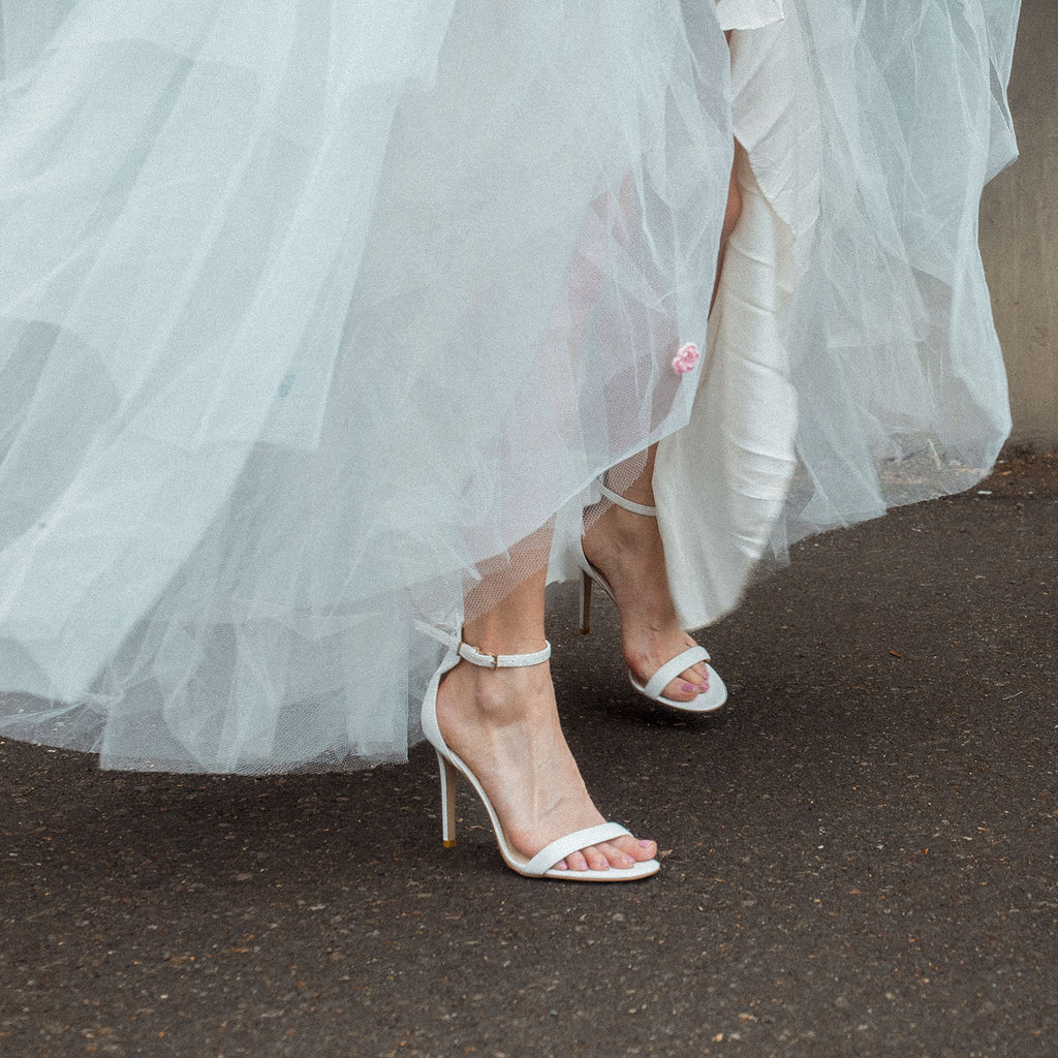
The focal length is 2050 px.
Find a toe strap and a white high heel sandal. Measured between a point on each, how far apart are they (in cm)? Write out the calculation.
Toe strap: at (571, 846), depth: about 147.4 cm
White high heel sandal: at (456, 765), depth: about 152.5 cm
Offset in the image plane: about 10.0 cm
Depth offset = 152.5 - 147.4 = 5.1 cm
Total distance = sqrt(offset in the image plane^2 + depth offset^2) = sqrt(10.0^2 + 5.1^2) = 11.2 cm
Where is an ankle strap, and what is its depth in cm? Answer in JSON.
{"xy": [478, 655], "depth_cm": 150.9}
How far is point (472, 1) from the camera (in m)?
1.343
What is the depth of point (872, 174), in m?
1.608
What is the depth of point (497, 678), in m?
1.513
